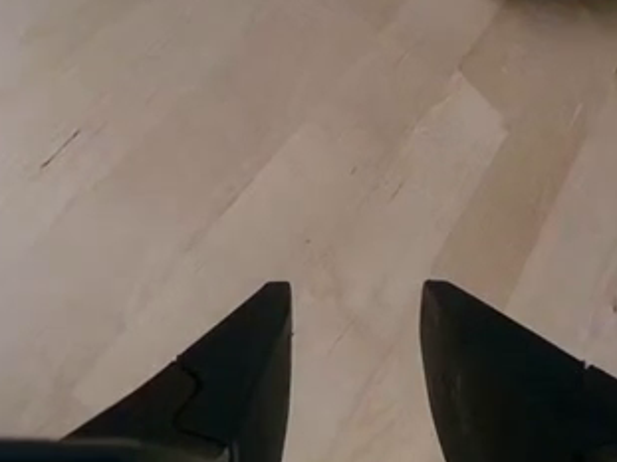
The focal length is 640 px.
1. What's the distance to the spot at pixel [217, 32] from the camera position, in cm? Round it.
31
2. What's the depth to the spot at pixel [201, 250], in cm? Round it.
27
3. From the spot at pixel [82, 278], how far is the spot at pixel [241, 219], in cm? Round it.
7
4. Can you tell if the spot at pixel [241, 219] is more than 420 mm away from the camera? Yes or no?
No
